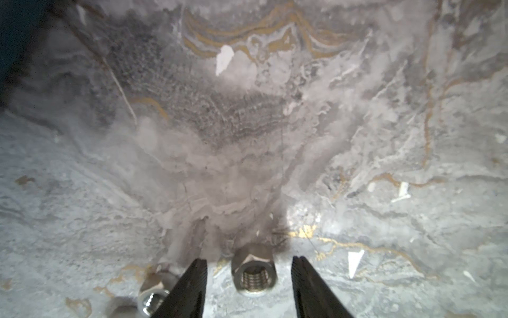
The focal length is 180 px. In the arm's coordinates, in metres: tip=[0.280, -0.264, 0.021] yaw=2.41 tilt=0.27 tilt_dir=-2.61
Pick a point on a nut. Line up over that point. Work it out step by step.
Nut: at (253, 264)
Spot straight below the gripper: (249, 260)
Error right in the picture ≈ 0.002 m
Error up in the picture ≈ -0.002 m
Picture right, in the arm's axes = (cos(yaw), sin(yaw)) = (cos(2.41), sin(2.41)) = (-0.744, 0.668)
Picture up, in the arm's axes = (-sin(yaw), cos(yaw)) = (-0.668, -0.744)
Move = error right * picture right + error up * picture up = 0.002 * (-0.744, 0.668) + (-0.002) * (-0.668, -0.744) = (0.000, 0.003) m
Goal = tip + move = (0.280, -0.264) + (0.000, 0.003) = (0.280, -0.261) m
Length of the move = sqrt(0.000^2 + 0.003^2) = 0.003 m
Lined up to begin with (within 0.02 m)? 0.003 < 0.02, so yes
